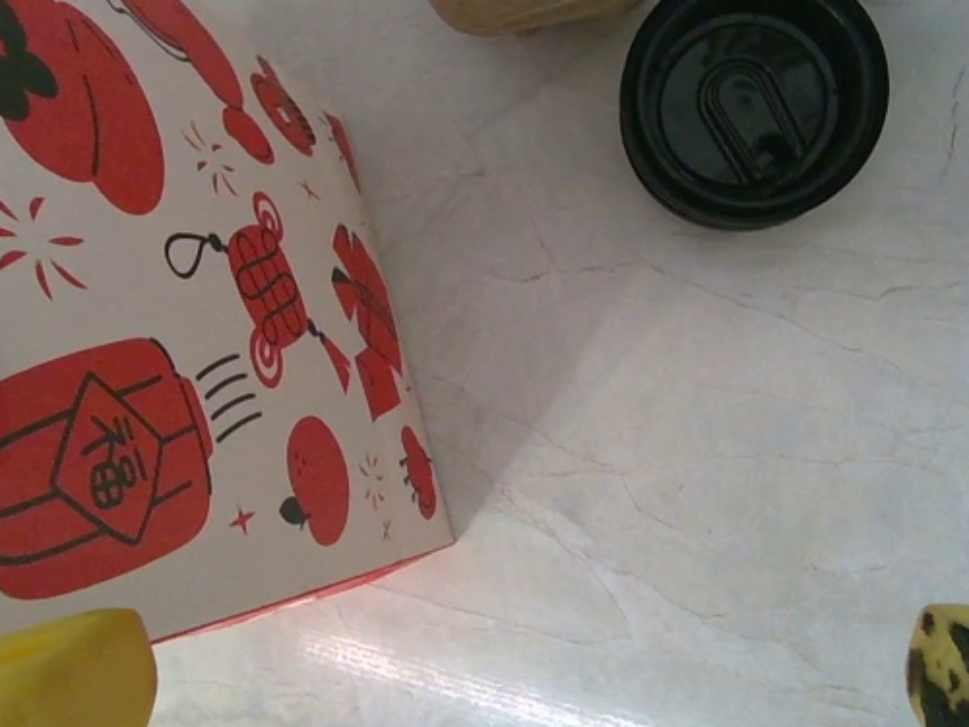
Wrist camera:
Question: Looking down the gripper's axis, how far ahead of the tips is the loose black lid at [754, 92]?
Answer: 22.6 centimeters

Question: I need to point straight at the loose black lid at [754, 92]. How much left/right, how much up/down?
Answer: right 8.5 centimeters and up 3.7 centimeters

